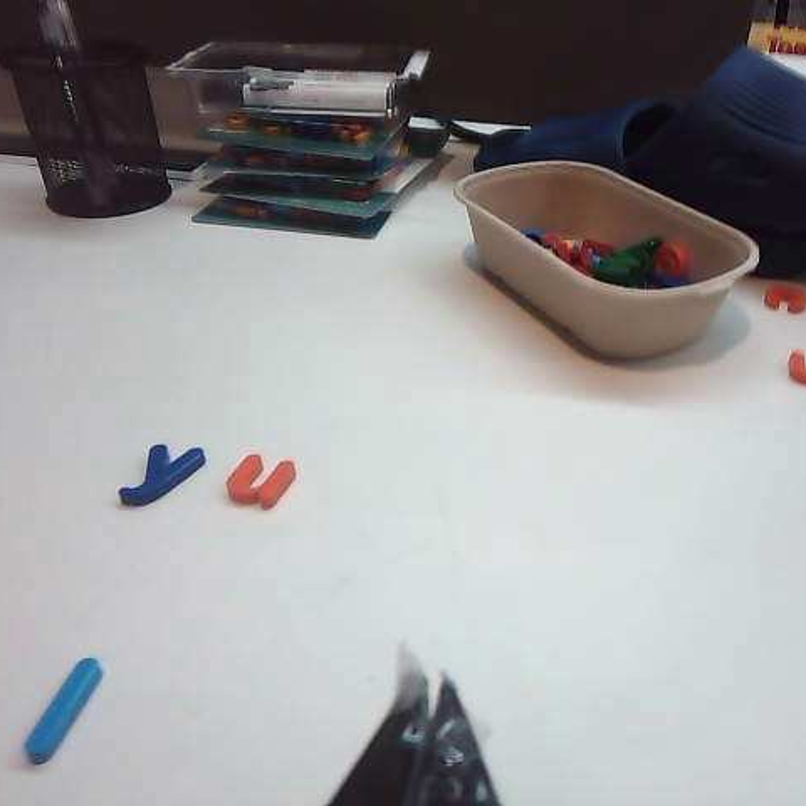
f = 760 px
<question>For this image, determine the depth of the bar at (64, 711).
[A] 8 cm [B] 22 cm [C] 5 cm [D] 14 cm</question>
<answer>[B]</answer>
<question>How far to the left or right of where the gripper is pointing is the bar at (64, 711)?
[A] right: 12 cm [B] left: 12 cm</question>
<answer>[B]</answer>
